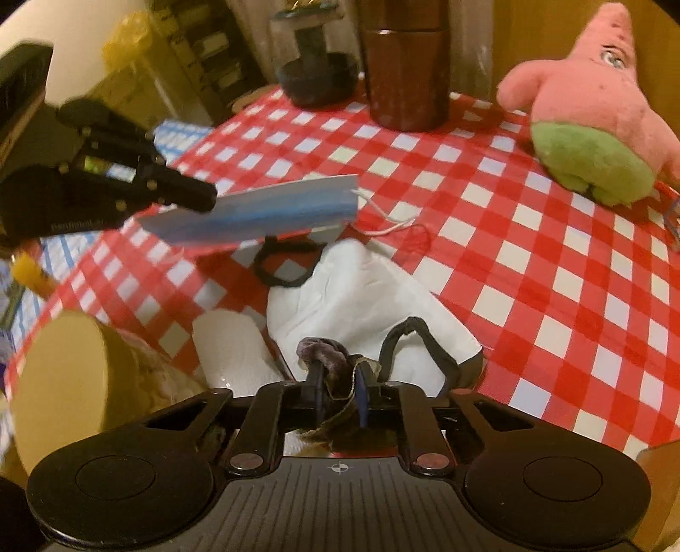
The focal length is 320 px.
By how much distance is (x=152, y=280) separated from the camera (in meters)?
0.288

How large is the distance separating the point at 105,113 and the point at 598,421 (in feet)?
1.378

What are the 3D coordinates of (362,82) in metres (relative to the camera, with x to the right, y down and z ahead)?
(0.037, -0.342, 0.428)

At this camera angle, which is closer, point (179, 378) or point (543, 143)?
point (179, 378)

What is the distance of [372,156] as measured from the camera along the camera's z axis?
33.2 centimetres

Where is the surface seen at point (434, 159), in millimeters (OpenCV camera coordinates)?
(103, -148, 313)

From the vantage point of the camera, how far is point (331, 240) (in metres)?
0.276

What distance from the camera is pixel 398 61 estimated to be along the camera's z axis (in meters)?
0.278

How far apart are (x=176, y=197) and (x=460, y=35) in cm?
123.0

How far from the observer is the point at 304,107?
41.2 centimetres

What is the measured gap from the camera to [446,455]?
6.3 cm

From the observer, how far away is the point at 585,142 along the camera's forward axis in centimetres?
20.1

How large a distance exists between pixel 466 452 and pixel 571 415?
0.161 metres

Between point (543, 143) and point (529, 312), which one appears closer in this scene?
point (529, 312)

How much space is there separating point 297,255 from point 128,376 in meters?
0.185

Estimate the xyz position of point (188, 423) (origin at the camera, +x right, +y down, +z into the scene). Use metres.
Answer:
(-0.042, 0.036, 0.076)

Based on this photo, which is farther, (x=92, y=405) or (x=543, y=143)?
(x=543, y=143)

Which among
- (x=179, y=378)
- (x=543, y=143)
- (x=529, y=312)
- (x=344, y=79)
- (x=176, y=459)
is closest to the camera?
(x=176, y=459)

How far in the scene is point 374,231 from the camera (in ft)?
0.896

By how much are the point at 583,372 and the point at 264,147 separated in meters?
0.421

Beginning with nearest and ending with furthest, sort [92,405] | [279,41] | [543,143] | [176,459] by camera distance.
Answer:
[176,459]
[92,405]
[543,143]
[279,41]

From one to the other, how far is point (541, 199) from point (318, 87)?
32.9 cm

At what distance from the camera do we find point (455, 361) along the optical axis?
0.582 ft
